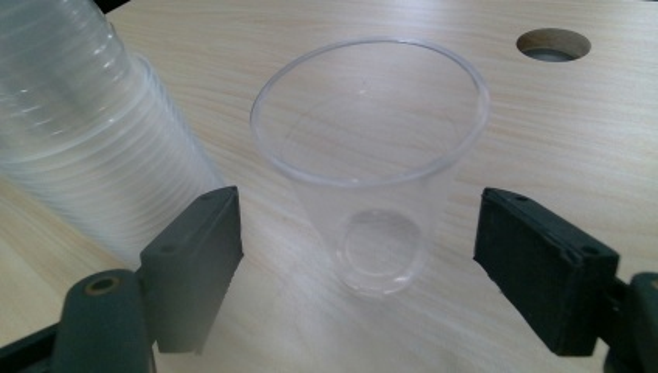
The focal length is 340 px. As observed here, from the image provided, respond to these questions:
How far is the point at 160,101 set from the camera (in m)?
0.144

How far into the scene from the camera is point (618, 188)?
0.172 metres

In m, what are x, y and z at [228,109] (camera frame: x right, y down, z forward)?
(-0.080, -0.062, 0.273)

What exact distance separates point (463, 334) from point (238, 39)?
33.8cm

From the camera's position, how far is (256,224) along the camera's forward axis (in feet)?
0.639

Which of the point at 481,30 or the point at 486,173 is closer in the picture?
the point at 486,173

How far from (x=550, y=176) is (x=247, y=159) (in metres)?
0.183

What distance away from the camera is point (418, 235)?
0.173m

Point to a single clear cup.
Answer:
(373, 170)

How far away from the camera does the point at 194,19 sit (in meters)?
0.407

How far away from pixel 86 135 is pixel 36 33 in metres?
0.033

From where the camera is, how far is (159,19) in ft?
1.410

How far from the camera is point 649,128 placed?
7.62 inches

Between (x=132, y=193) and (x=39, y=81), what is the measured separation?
5.0 centimetres

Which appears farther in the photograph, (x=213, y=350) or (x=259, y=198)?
(x=259, y=198)

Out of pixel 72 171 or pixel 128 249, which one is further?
pixel 128 249

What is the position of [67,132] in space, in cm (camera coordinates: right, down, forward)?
(-8.9, -1.8, 11.4)

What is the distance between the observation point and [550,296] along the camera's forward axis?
72mm
